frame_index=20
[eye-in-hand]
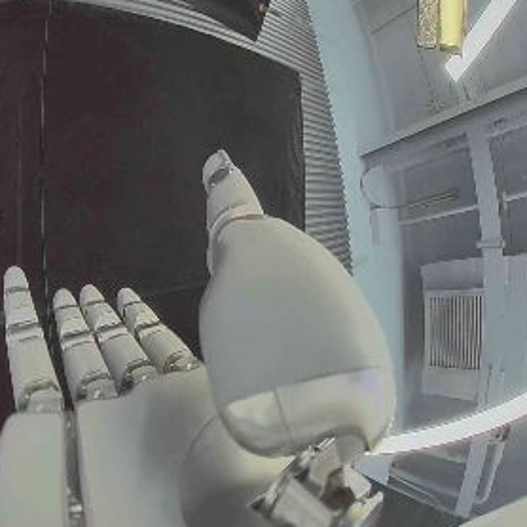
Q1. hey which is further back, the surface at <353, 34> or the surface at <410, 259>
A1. the surface at <410, 259>

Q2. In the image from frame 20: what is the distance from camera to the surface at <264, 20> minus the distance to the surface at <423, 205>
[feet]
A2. roughly -3.7 ft

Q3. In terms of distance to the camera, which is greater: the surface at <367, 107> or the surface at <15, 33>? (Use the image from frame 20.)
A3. the surface at <367, 107>

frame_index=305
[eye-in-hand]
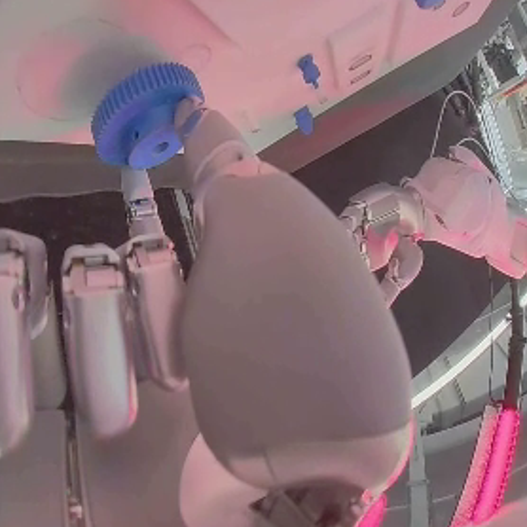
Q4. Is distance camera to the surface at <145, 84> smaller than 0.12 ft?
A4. no

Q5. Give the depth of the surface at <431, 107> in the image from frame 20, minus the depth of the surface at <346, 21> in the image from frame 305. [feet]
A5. 6.0 ft

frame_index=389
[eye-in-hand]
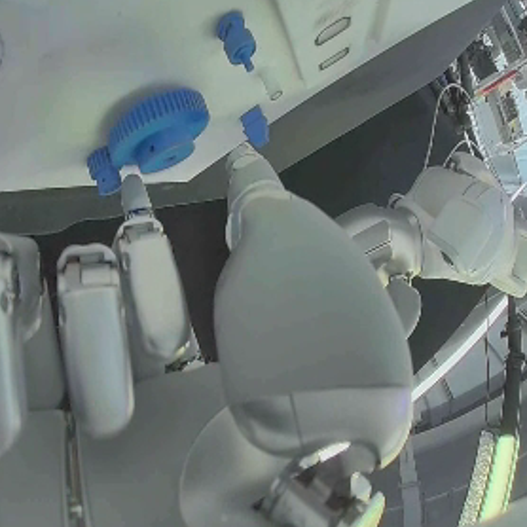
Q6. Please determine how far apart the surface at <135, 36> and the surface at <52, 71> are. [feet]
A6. roughly 0.1 ft

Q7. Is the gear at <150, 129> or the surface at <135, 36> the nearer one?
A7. the surface at <135, 36>

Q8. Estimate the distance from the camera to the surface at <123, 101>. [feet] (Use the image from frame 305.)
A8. roughly 0.3 ft

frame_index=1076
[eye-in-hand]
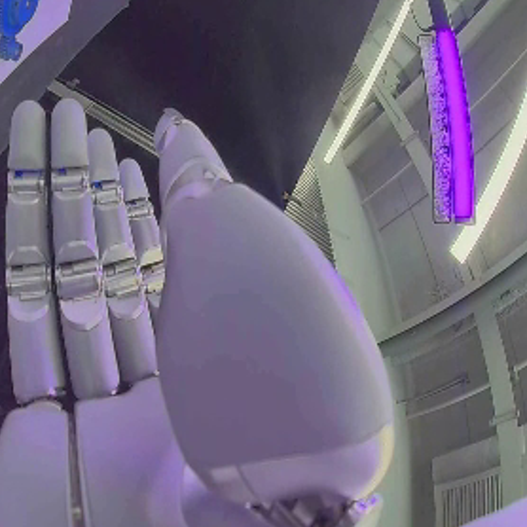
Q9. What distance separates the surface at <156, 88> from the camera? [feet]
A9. roughly 3.0 ft

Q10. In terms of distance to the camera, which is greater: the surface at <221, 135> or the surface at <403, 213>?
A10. the surface at <403, 213>

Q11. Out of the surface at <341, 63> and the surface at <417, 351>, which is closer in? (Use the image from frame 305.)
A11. the surface at <341, 63>

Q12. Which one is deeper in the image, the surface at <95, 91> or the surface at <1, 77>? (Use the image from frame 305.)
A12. the surface at <95, 91>

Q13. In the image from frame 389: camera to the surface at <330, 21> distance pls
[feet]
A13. roughly 0.4 ft

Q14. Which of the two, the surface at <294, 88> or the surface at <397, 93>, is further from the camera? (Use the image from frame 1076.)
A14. the surface at <397, 93>

